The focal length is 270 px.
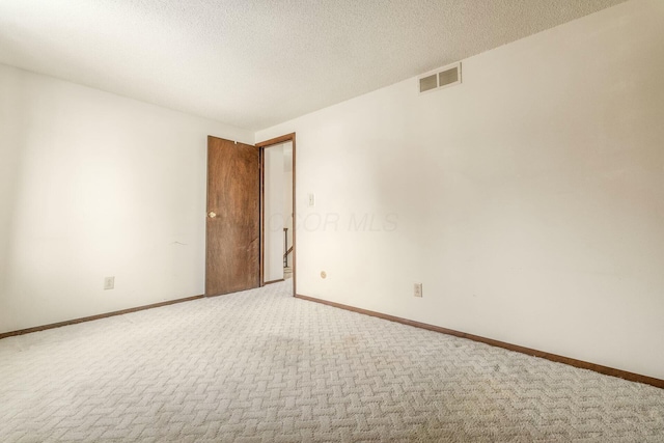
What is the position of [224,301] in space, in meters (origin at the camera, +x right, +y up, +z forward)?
(-1.36, -1.01, 3.43)

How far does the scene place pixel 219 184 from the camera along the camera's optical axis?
3.76m

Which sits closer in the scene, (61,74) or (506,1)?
(506,1)

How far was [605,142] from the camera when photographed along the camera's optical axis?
5.75ft

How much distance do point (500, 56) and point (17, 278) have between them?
177 inches

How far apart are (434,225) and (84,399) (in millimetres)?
2642

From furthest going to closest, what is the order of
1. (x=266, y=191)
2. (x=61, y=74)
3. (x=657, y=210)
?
(x=266, y=191), (x=61, y=74), (x=657, y=210)

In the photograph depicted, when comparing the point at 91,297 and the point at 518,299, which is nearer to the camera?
the point at 518,299

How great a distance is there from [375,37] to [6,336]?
392cm

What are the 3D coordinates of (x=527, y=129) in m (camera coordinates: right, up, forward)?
(1.45, 0.69, 2.02)

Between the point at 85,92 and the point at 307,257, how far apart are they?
293 cm

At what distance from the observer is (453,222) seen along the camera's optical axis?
7.69ft

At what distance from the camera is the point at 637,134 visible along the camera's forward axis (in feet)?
5.47

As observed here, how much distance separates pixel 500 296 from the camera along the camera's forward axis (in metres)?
2.11

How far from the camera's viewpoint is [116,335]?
7.76ft

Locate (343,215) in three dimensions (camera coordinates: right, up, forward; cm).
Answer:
(14, 7, 316)

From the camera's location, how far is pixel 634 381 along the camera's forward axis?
1625mm

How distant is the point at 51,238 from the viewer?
255cm

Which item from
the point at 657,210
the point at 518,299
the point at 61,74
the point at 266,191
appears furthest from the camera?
the point at 266,191

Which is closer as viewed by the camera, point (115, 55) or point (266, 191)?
point (115, 55)

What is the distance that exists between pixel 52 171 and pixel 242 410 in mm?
2867

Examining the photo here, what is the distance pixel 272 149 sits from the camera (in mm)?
4484

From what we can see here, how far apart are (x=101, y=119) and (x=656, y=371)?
16.1ft
